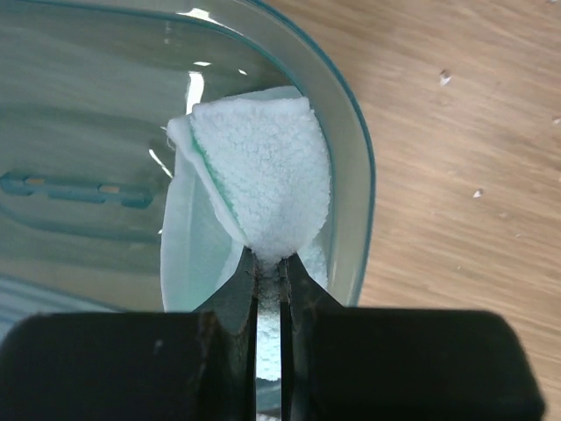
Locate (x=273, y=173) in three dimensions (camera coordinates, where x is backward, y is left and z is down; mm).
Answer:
(-123, 3, -14)

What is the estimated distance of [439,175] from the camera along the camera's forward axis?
0.207 metres

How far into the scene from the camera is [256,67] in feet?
0.607

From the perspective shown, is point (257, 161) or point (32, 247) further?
point (32, 247)

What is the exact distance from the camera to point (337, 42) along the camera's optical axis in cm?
17.4

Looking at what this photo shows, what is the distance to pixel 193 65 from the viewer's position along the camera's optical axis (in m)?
0.188

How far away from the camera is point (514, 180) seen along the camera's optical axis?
20.4 cm

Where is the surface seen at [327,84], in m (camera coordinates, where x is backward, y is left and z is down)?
(-0.181, -0.024, -0.067)

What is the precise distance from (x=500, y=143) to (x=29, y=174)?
0.306m

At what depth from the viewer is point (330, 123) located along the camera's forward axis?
0.184m

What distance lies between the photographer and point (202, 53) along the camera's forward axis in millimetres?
184

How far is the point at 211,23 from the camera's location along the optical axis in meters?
0.175

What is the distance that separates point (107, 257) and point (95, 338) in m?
0.277

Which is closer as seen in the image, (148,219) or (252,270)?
(252,270)

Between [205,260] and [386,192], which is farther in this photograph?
[386,192]

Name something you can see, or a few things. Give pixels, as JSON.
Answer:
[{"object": "bin", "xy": [355, 188]}]

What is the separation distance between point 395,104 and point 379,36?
1.43 inches

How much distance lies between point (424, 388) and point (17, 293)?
38.6 cm
